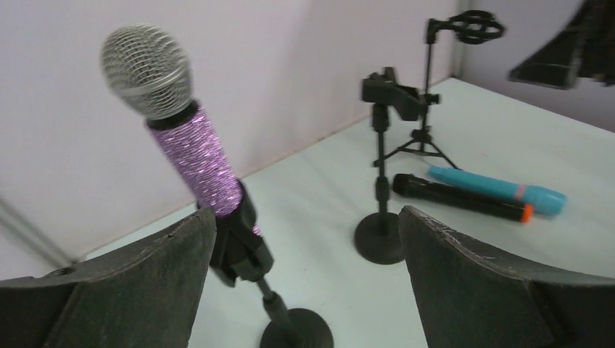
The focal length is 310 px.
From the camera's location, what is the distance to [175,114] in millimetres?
204

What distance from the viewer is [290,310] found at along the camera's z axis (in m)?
0.491

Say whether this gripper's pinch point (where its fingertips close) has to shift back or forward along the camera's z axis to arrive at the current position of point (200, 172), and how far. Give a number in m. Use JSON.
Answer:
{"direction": "forward", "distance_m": 0.091}

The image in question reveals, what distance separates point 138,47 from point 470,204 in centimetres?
57.2

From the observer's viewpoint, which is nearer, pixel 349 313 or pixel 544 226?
pixel 349 313

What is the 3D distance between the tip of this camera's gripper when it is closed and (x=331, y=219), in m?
0.487

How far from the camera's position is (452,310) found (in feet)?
0.304

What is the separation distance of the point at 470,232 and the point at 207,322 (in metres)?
0.476

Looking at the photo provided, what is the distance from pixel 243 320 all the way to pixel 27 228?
1.539 feet

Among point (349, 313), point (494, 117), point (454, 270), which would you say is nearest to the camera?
point (454, 270)

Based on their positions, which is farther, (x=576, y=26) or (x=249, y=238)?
(x=576, y=26)

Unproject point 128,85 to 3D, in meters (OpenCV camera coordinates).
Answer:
(-0.104, -0.051, 0.179)

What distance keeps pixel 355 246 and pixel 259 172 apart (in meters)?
0.329

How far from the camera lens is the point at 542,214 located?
21.65 inches

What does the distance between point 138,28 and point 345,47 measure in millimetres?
660

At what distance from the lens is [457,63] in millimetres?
989

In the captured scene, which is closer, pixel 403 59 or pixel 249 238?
pixel 249 238

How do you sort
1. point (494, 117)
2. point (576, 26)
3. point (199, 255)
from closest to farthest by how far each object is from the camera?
point (199, 255), point (576, 26), point (494, 117)

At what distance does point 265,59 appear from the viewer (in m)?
0.683

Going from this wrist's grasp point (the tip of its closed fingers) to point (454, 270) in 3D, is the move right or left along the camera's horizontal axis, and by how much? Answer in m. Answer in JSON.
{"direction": "right", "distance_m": 0.044}

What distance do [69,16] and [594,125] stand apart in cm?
110.2

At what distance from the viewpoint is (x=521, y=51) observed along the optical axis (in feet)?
2.690

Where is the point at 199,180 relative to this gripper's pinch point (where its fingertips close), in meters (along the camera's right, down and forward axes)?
(-0.085, -0.014, 0.096)

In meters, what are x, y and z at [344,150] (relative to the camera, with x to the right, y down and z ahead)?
(0.087, -0.061, 0.793)

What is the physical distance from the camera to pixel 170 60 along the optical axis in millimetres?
185

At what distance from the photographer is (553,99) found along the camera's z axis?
79.7 centimetres

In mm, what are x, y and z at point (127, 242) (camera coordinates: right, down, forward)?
(-407, 152, 690)
